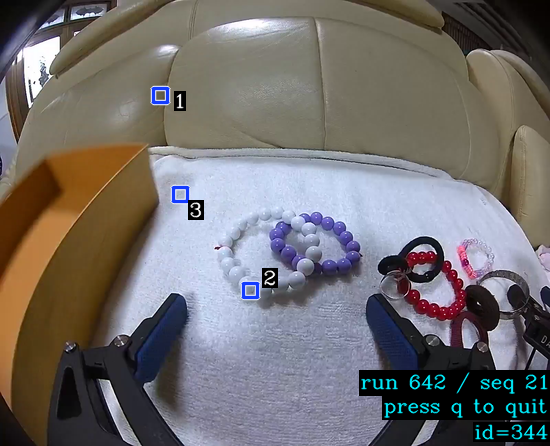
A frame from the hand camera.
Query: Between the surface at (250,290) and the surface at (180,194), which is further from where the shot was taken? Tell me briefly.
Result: It would be the surface at (180,194).
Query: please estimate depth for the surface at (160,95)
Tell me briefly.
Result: The surface at (160,95) sits about 257 millimetres away.
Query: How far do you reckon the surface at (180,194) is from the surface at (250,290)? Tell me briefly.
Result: Close to 128 millimetres.
